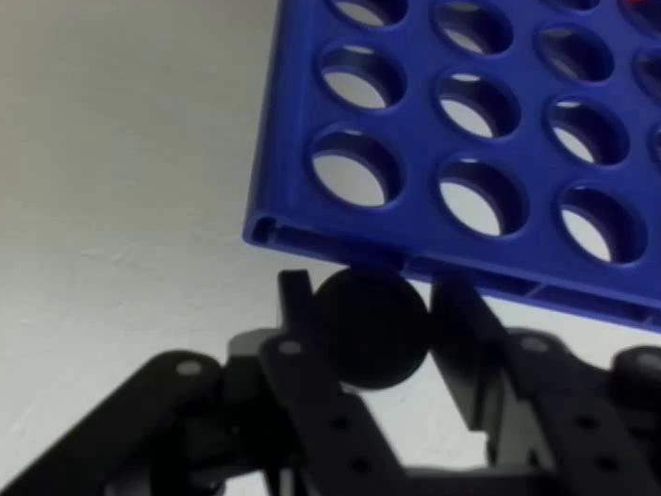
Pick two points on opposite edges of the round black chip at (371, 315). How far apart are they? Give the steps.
Real span: about 2.8 cm
Edge pixels: (371, 272), (371, 389)
Span in the image = 389 - 272 = 117 px
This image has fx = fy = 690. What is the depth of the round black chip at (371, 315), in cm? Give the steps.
Depth = focal length * real span / span in the image = 690 * 2.8 / 117 = 16.5 cm
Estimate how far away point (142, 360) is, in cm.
26.6
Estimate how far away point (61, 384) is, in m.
0.250
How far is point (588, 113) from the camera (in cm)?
20.4
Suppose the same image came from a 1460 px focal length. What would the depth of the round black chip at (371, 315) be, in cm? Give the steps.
Depth = focal length * real span / span in the image = 1460 * 2.8 / 117 = 34.9 cm
